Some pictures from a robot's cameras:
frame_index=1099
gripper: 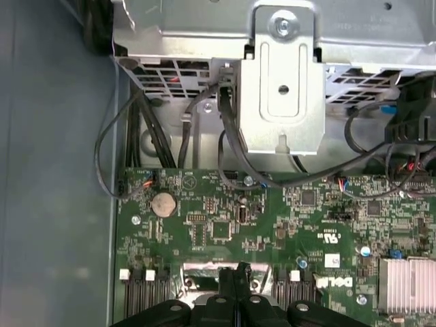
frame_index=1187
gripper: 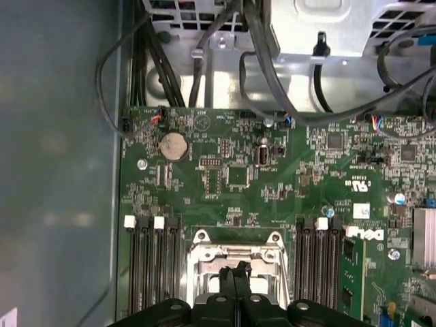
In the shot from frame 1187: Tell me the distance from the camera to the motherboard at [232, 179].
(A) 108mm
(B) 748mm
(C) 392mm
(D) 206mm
D
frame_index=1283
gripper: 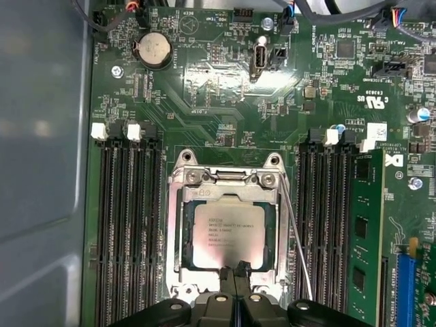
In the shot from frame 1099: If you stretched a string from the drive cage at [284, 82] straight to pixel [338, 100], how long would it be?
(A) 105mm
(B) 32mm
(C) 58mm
A
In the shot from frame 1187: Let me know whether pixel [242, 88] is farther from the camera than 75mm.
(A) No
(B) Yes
B
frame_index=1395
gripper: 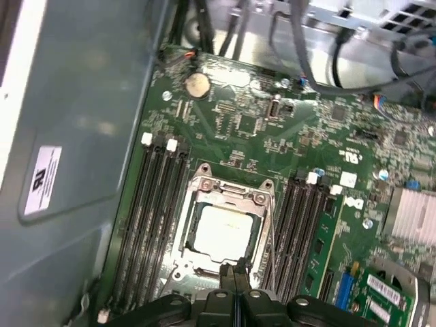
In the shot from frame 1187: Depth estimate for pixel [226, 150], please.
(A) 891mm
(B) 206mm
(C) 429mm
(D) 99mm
B
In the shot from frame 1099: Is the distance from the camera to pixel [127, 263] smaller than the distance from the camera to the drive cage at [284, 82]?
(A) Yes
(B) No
B
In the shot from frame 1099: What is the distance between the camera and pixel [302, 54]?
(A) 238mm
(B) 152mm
B
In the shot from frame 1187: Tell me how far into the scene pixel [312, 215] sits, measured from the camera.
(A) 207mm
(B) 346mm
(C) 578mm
A
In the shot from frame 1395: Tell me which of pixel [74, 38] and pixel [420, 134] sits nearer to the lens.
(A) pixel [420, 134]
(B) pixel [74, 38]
B
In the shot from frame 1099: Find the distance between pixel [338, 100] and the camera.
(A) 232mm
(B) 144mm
A
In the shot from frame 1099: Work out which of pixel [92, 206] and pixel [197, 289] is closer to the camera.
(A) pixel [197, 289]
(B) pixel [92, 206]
B
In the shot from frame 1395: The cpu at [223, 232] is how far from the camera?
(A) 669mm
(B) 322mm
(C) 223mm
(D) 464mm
C
